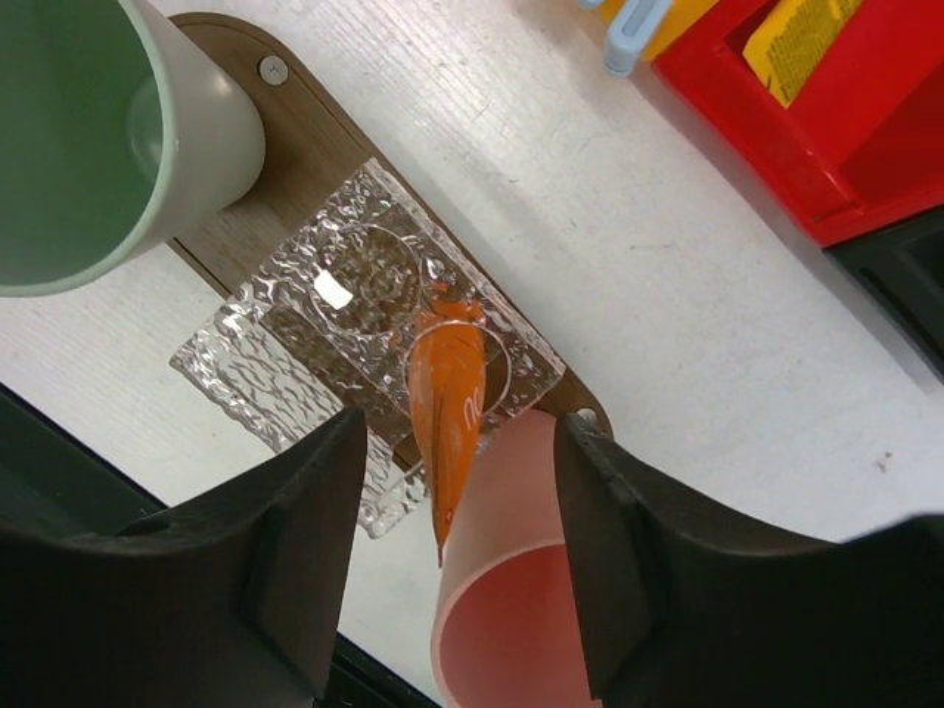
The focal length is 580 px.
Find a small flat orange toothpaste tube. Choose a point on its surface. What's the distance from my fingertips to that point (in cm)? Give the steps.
Where the fingertips would meet: pixel (457, 425), depth ~ 14.9 cm
Small flat orange toothpaste tube: pixel (446, 421), depth ~ 16.5 cm
Forward = object depth - fingertip depth = 16.5 - 14.9 = 1.6 cm
Right of the fingertips ~ -0.4 cm
Down from the fingertips ~ 0.1 cm
Distance = sqrt(forward**2 + right**2 + down**2) = sqrt(1.6**2 + (-0.4)**2 + 0.1**2) = 1.7 cm
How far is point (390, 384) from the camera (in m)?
0.205
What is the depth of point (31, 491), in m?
0.331
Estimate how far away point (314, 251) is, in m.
0.191
